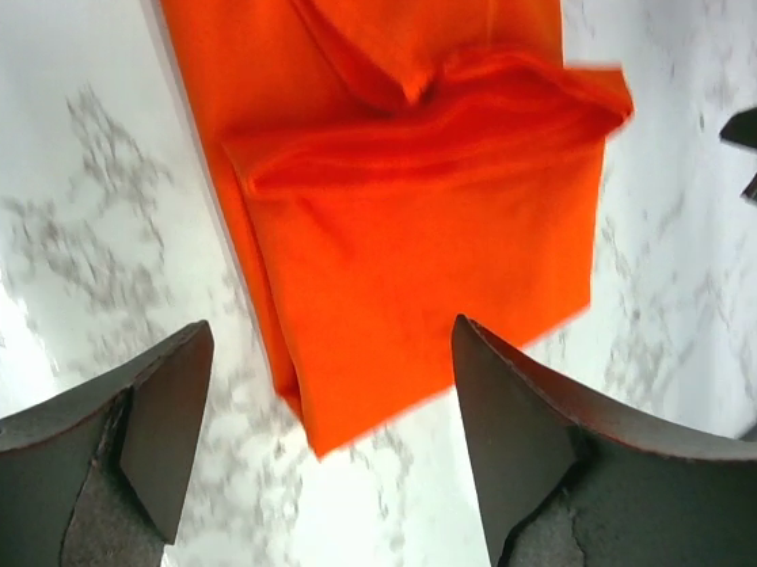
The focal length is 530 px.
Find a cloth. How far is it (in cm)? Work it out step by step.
Pixel: (403, 140)
Edges: (220, 201), (622, 79)
Size in the image = √((622 − 220)² + (201 − 79)²) = 420 px
Real size ≈ 19.0 cm
Distance = focal length × real size / size in the image = 530 × 19.0 / 420 = 24.0 cm
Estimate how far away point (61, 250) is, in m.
0.21
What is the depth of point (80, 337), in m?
0.23
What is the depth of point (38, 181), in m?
0.20
